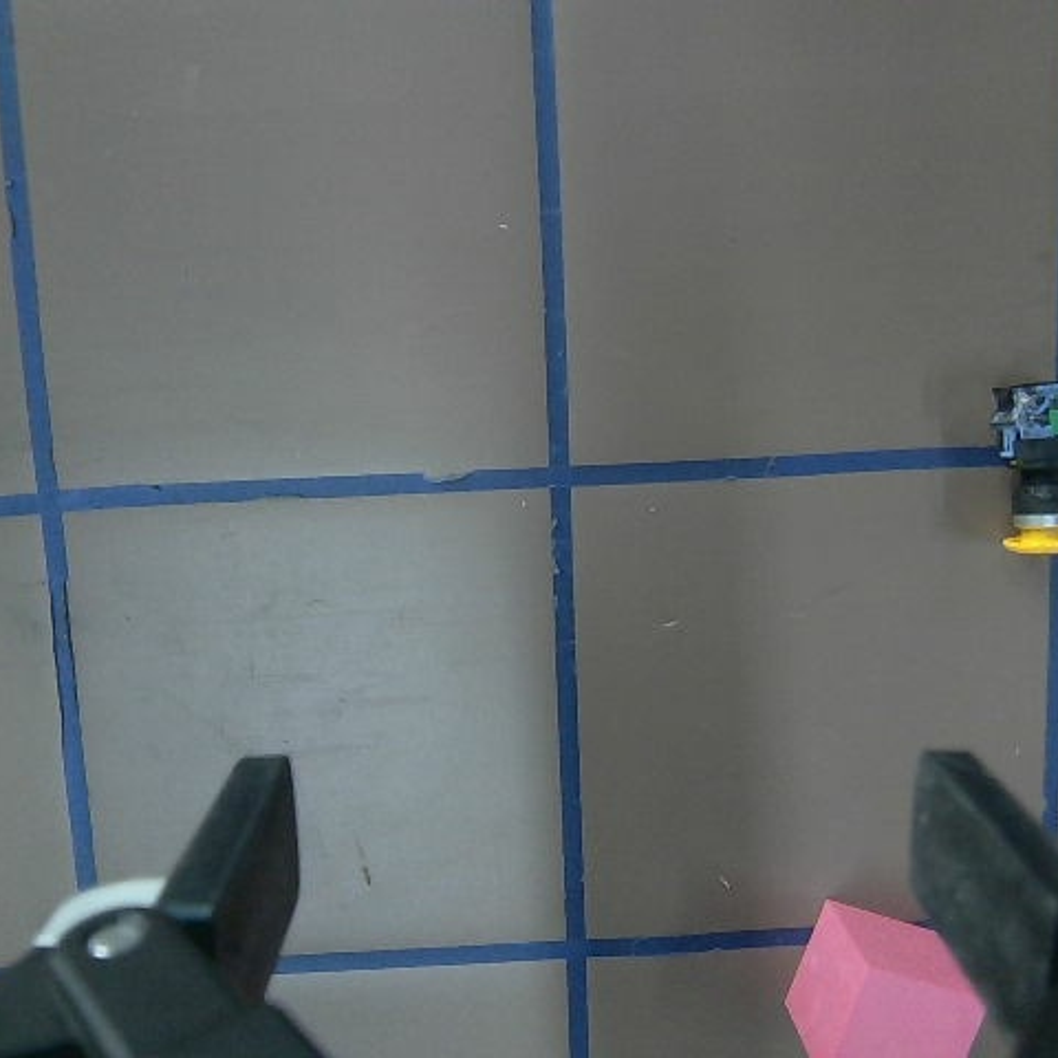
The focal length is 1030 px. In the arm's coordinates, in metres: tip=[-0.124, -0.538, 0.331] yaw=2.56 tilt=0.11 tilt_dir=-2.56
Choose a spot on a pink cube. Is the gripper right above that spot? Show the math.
Pink cube: pixel (880, 990)
Where the gripper would land: (542, 533)
Gap right in the image ≈ 0.144 m
Gap up in the image ≈ -0.200 m
Image right, in the arm's axes = (cos(yaw), sin(yaw)) = (cos(2.56), sin(2.56)) = (-0.836, 0.549)
Image up, in the arm's axes = (-sin(yaw), cos(yaw)) = (-0.549, -0.836)
Move = gap right × image right + gap up × image up = 0.144 × (-0.836, 0.549) + (-0.200) × (-0.549, -0.836) = (-0.011, 0.246) m
New position = tip + move = (-0.124, -0.538) + (-0.011, 0.246) = (-0.135, -0.292) m
Length of the move = √((-0.011)² + 0.246²) = 0.246 m
Lined up (within 0.02 m)? 0.246 ≥ 0.02, so no
